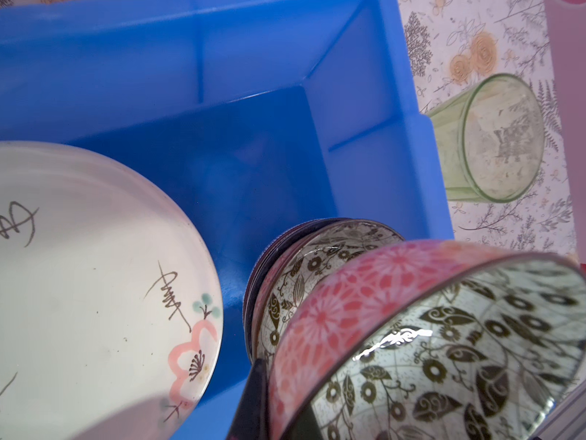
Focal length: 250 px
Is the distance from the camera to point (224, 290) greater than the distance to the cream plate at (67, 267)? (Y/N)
Y
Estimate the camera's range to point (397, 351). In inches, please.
around 5.1 in
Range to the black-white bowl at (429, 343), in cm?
around 12.5 cm
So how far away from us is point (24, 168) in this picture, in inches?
around 5.0 in
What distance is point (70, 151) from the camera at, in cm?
around 13.1 cm
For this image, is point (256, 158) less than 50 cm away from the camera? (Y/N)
Y
